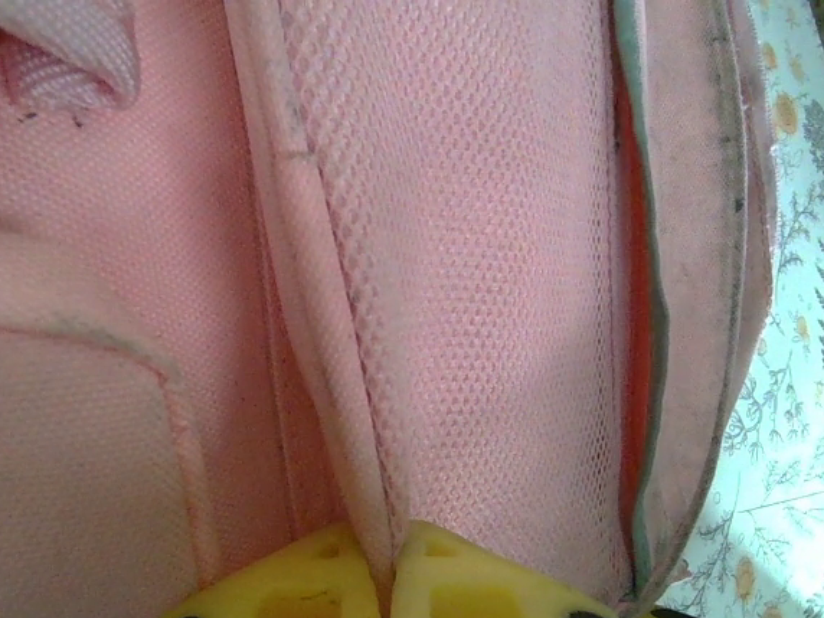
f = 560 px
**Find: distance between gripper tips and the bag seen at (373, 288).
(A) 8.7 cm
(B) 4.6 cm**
B

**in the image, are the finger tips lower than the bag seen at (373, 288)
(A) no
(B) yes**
B

